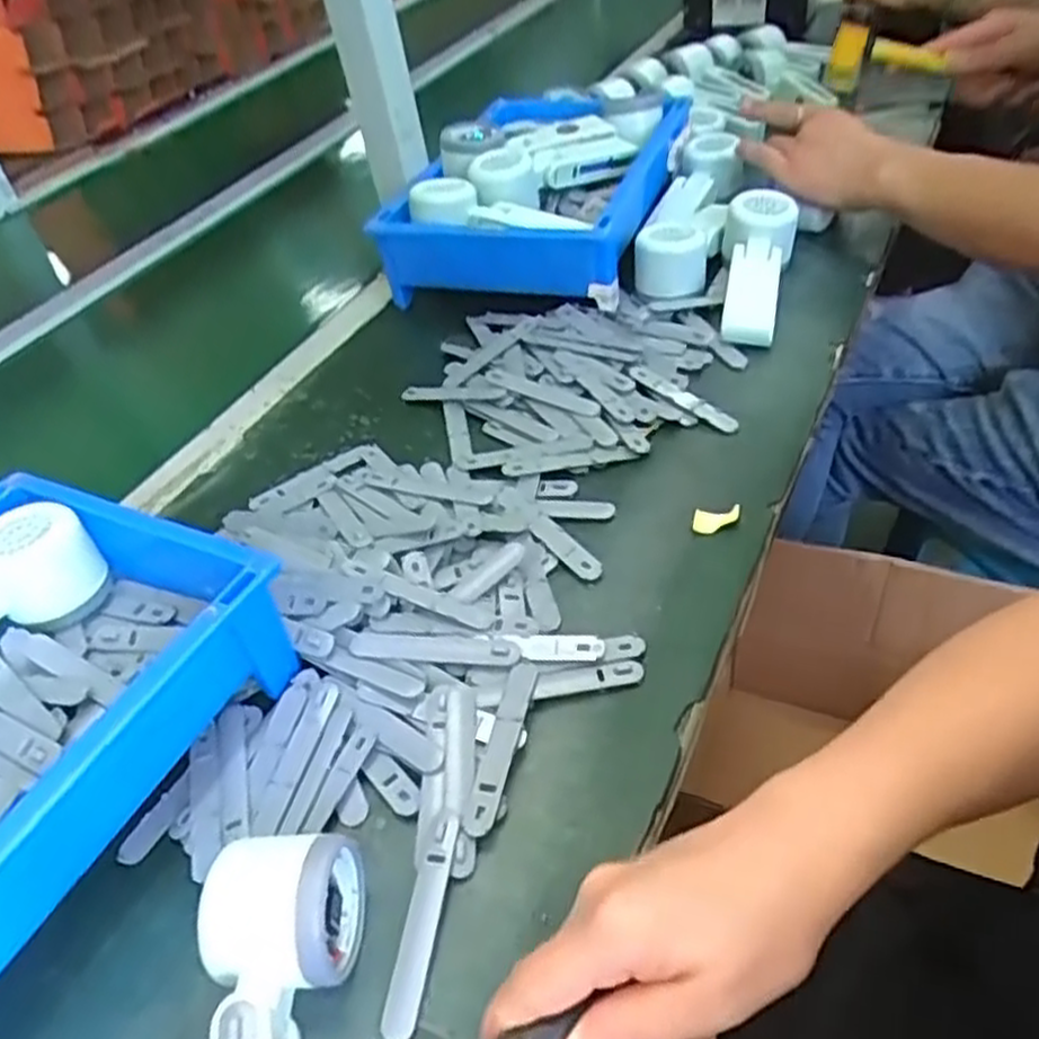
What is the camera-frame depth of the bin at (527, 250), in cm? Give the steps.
Edges: (368, 220), (658, 200)
Actual size across the line of sight ≈ 27.4 cm
Size in pixels = √((658 - 368)² + (220 - 200)²) = 291 px
Focal length ≈ 860 px
Distance from the camera = focal length × actual size / size in pixels = 860 × 27.4 / 291 = 81.0 cm
